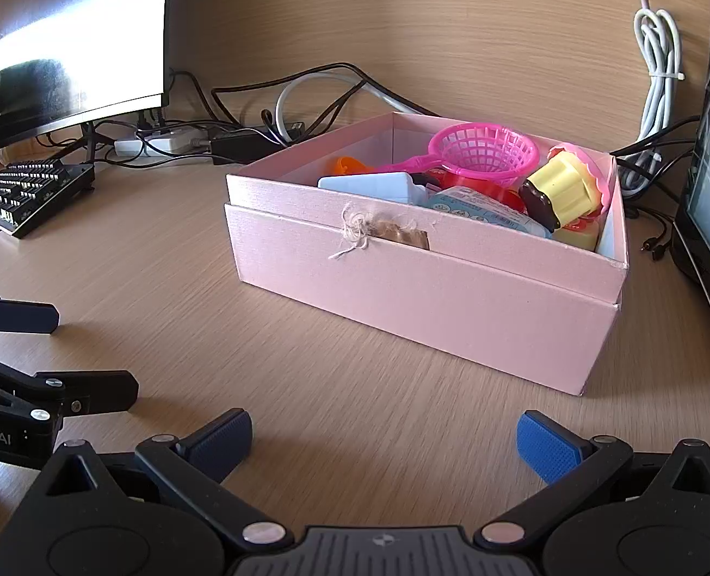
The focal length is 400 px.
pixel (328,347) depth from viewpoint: 19.1 centimeters.
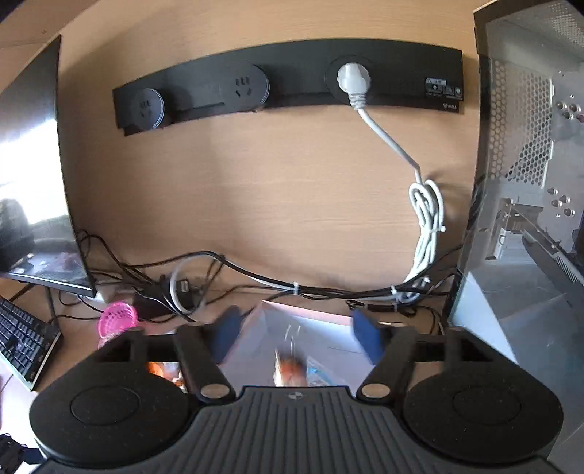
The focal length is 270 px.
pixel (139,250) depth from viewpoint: 46.2 centimeters.
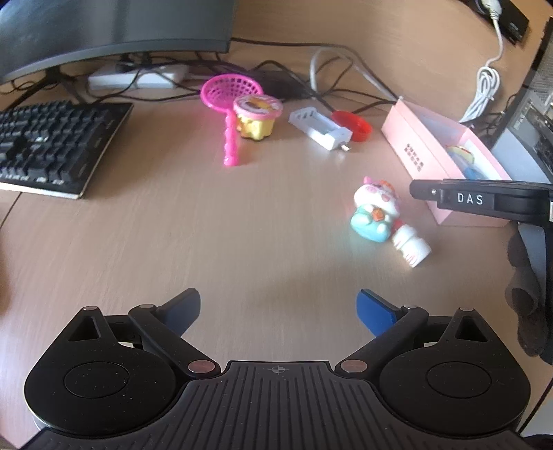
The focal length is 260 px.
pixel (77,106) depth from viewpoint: 21.2 centimeters.
